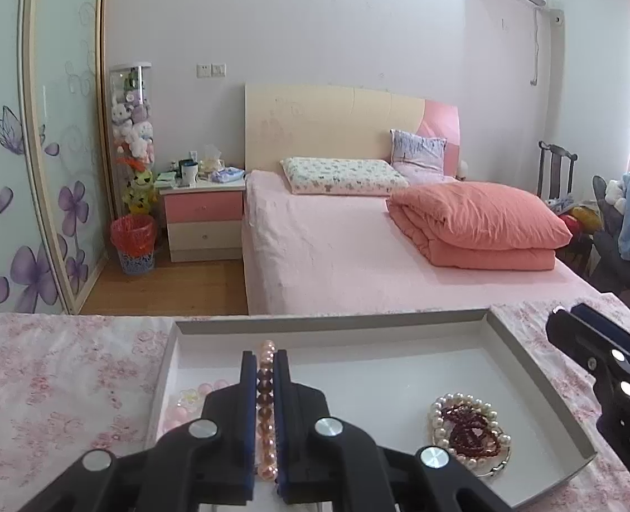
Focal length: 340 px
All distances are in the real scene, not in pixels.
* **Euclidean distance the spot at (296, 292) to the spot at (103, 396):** 745 mm.
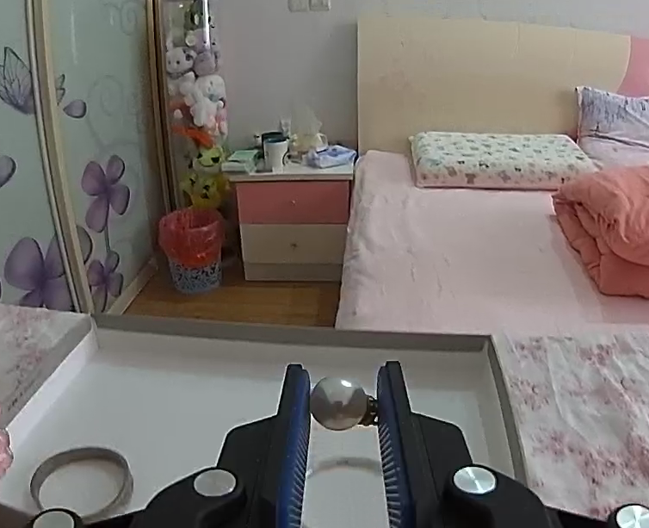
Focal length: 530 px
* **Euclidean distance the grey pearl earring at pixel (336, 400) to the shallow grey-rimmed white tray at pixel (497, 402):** 242 mm.
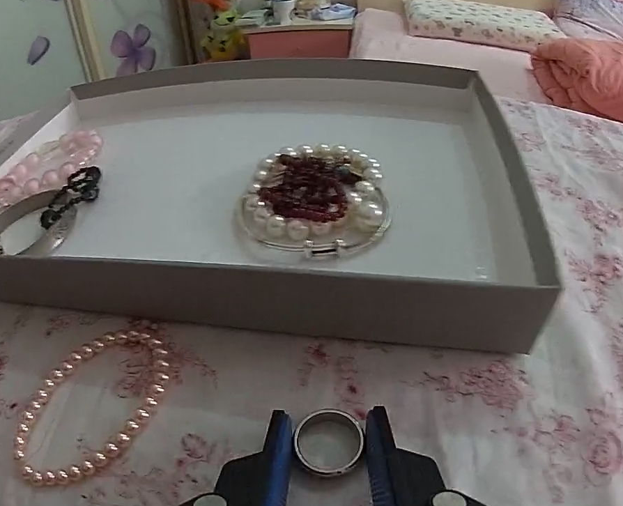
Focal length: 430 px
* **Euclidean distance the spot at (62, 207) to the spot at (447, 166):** 211 mm.
